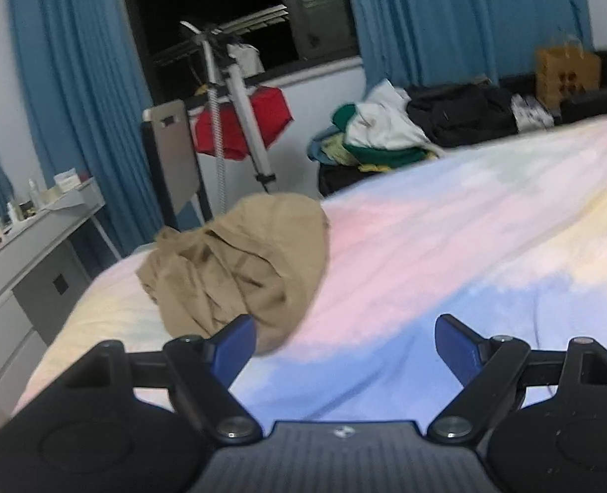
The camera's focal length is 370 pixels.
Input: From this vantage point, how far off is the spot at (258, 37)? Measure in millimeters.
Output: 1695 millimeters
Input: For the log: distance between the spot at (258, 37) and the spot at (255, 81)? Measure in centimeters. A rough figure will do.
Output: 31 centimeters
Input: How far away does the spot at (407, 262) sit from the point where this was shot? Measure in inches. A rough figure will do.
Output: 17 inches
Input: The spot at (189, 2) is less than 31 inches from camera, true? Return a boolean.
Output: false
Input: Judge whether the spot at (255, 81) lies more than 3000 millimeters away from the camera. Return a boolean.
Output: false
